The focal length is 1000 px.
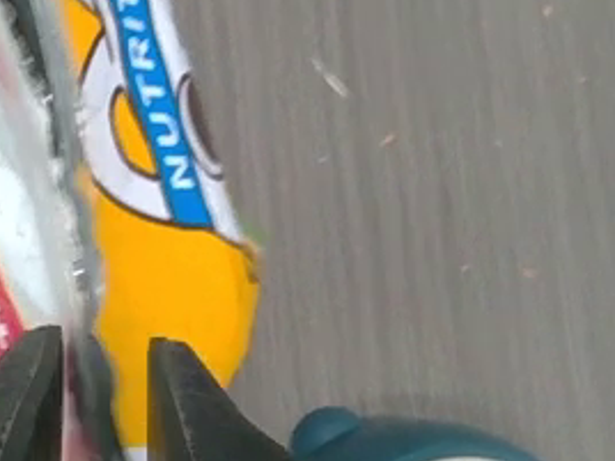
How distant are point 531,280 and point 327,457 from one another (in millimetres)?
158

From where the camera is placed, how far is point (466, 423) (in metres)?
0.49

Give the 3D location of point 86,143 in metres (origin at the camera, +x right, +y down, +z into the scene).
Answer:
(-0.041, -0.016, 0.181)

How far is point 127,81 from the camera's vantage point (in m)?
0.19

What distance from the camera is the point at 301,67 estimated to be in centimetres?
49.1

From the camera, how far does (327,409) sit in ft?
1.50

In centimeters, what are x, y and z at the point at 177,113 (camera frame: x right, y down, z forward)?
(-2.7, -2.4, 20.0)

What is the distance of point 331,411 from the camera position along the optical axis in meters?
0.46

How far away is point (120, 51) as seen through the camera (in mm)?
192

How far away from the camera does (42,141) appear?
6.98 inches

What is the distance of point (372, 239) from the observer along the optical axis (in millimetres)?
488

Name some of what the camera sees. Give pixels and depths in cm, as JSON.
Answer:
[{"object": "teal bowl", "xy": [379, 450], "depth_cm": 41.5}]
